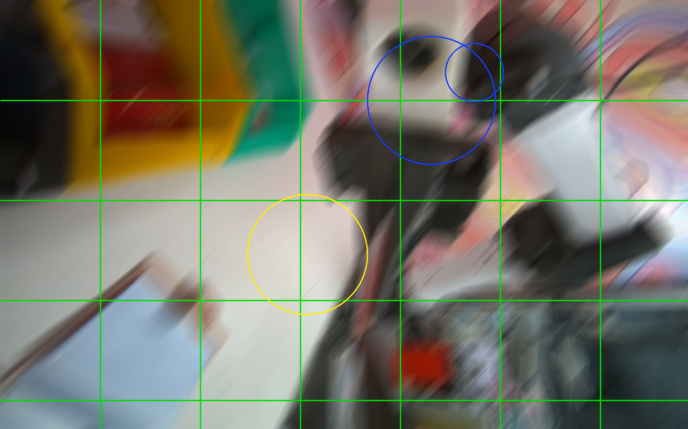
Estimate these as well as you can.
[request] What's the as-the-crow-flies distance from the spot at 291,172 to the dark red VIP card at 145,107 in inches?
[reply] Roughly 9in.
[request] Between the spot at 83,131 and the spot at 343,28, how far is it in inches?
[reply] Roughly 27in.
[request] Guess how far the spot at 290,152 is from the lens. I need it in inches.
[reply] Roughly 16in.
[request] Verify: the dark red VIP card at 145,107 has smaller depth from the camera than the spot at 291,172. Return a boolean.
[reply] True
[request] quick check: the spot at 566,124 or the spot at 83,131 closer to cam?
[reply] The spot at 83,131.
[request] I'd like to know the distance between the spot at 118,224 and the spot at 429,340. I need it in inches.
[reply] Roughly 40in.
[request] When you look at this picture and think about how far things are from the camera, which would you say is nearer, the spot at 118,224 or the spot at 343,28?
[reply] The spot at 118,224.
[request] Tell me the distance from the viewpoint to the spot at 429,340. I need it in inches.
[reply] Roughly 36in.
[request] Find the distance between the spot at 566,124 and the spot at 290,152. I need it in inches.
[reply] Roughly 14in.
